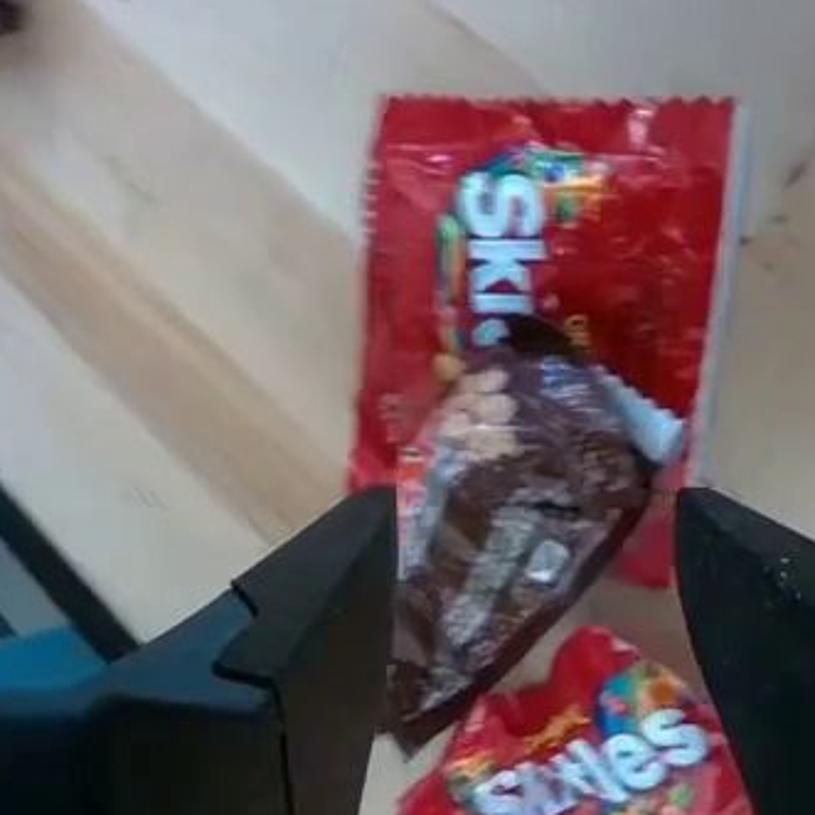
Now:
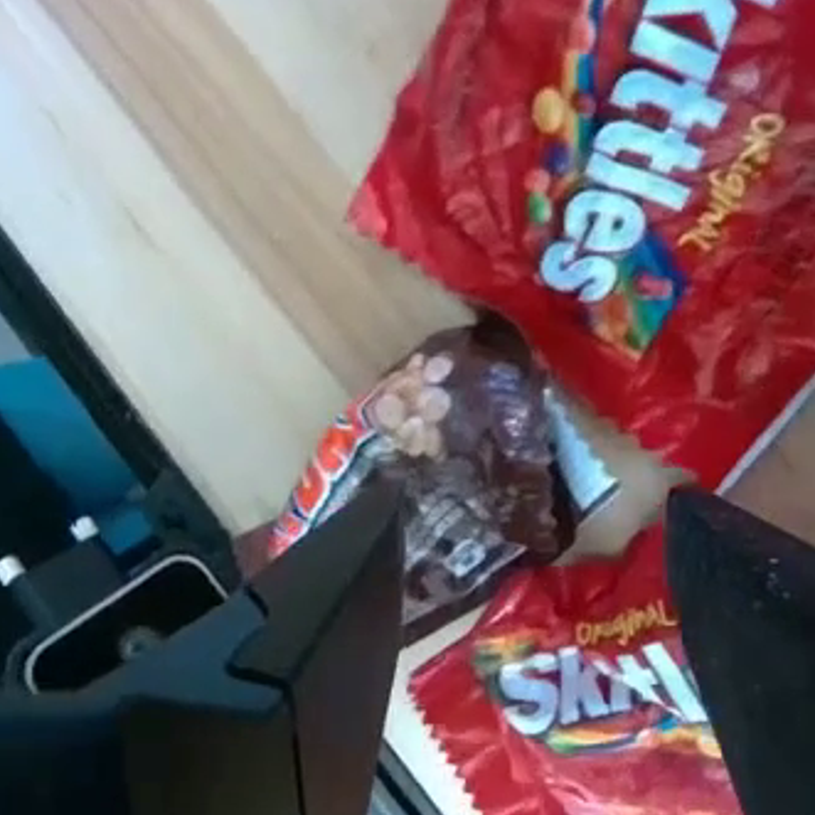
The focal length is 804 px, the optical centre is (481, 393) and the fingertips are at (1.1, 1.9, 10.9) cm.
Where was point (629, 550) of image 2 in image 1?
[552, 672]
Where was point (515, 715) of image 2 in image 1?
out of view
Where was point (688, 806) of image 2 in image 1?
out of view
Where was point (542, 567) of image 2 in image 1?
[493, 696]
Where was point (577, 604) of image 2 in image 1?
[522, 722]
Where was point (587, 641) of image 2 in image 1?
[530, 750]
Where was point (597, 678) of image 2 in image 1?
[549, 783]
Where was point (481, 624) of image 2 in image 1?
[450, 749]
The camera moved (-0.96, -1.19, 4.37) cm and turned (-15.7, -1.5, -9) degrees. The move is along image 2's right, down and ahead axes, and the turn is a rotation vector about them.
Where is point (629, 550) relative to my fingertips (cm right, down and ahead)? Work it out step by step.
In image 1: (552, 672)
Lens distortion: small
Without the rotation = (552, 672) rotated by (15.7, 1.5, 9) degrees = (543, 451)
Disparity in y = 451 - 550 = -99 px
Pixels from centre = 451 - 393 = 58 px
Depth = (focal length * move down - pixels from centre * move ahead) / disparity = (804 * (-1.19) - 58 * 4.37) / (-99) = (-956.76 - 253.46) / (-99) = -1210.22 / (-99) = 12.2 cm
Right of the camera = (x - centre x) * depth / focal length = (629 - 481) * 12.2 / 804 = 2.2 cm
Down from the camera = (y - centre y) * depth / focal length = (550 - 393) * 12.2 / 804 = 2.4 cm
Offset = (right, down, depth) - fingertips = (2.2, 2.4, 12.2) - (1.1, 1.9, 10.9) = (1.1, 0.5, 1.3) cm
Would closing now pinch that exact spot? maybe
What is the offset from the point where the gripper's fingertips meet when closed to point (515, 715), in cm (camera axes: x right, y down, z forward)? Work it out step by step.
In image 1: out of view, so can't triangulate
Estimated depth: about 13.1 cm
Right of the camera = (x - centre x) * depth / focal length = (515 - 481) * 13.1 / 804 = 0.6 cm
Down from the camera = (y - centre y) * depth / focal length = (715 - 393) * 13.1 / 804 = 5.2 cm
Offset = (right, down, depth) - fingertips = (0.6, 5.2, 13.1) - (1.1, 1.9, 10.9) = (-0.5, 3.3, 2.2) cm
Would closing now pinch that exact spot? no
